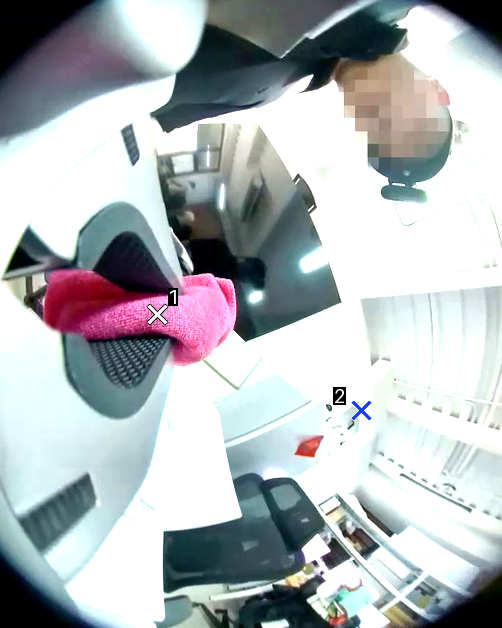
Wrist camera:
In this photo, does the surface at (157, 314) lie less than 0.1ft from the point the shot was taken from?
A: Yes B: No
B
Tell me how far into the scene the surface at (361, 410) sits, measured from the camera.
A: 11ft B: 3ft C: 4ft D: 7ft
C
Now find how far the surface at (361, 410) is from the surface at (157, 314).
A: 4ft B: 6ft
B
